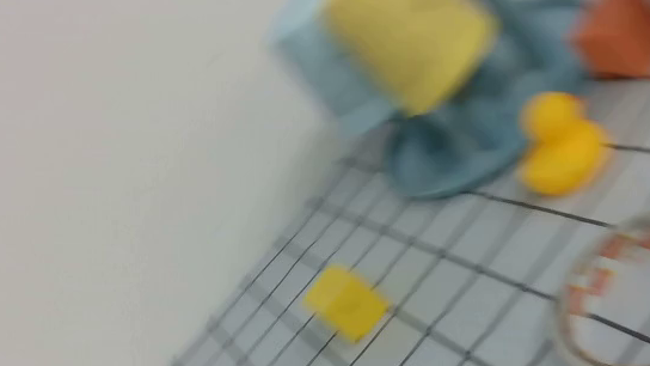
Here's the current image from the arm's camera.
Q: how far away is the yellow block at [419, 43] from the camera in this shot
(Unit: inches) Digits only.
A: 16.1
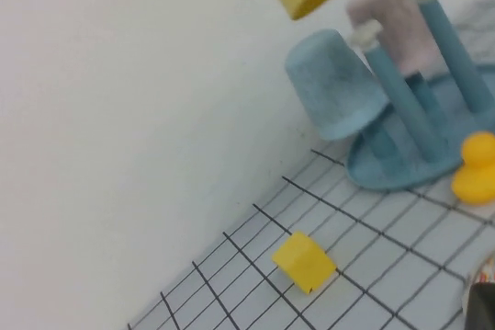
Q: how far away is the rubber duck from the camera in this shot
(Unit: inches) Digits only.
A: 16.6
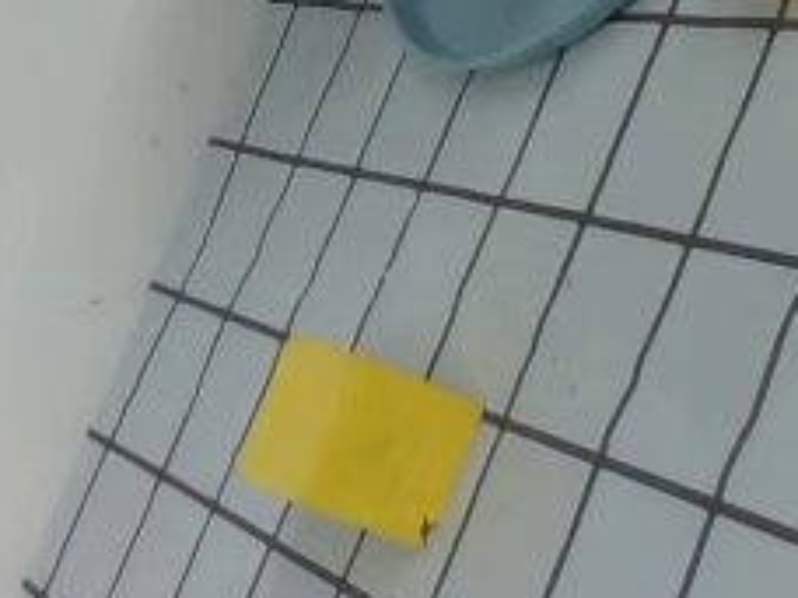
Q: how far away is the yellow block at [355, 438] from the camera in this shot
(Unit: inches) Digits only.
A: 18.1
